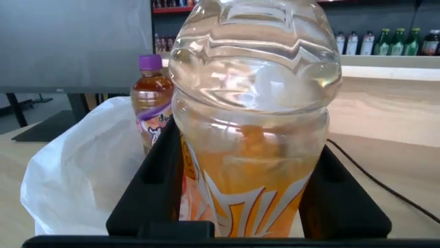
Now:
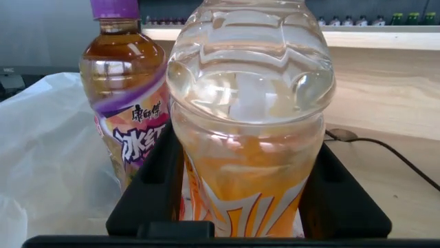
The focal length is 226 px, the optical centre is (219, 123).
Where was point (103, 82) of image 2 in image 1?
[143, 102]
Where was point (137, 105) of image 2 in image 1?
[161, 114]
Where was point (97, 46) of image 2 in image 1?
[141, 83]
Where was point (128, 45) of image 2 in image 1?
[156, 82]
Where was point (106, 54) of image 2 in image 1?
[145, 87]
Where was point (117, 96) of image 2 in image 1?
[151, 109]
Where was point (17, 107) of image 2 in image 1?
[96, 115]
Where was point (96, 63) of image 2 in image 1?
[140, 92]
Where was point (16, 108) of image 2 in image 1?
[95, 116]
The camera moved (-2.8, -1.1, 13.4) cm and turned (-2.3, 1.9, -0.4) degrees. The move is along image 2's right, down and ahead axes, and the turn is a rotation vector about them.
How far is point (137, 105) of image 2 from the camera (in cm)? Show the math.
Match in image 1: (161, 114)
Lens distortion: small
Without the rotation = (161, 114) rotated by (2.3, -1.9, 0.4) degrees = (153, 104)
Disparity in x = 153 − 137 = 16 px
Pixels from centre = 153 − 219 = -66 px
Depth = (focal length × move right − pixels from centre × move ahead) ÷ disparity = (226 × (-2.8) − (-66) × 13.4) ÷ 16 = (-632.8 − (-884.4)) ÷ 16 = 251.6 ÷ 16 = 15.7 cm
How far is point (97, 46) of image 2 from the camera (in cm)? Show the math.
Match in image 1: (141, 83)
Lens distortion: small
Without the rotation = (141, 83) rotated by (2.3, -1.9, 0.4) degrees = (132, 72)
Disparity in x = 132 − 97 = 35 px
Pixels from centre = 132 − 219 = -87 px
Depth = (focal length × move right − pixels from centre × move ahead) ÷ disparity = (226 × (-2.8) − (-87) × 13.4) ÷ 35 = (-632.8 − (-1165.8)) ÷ 35 = 533 ÷ 35 = 15.2 cm
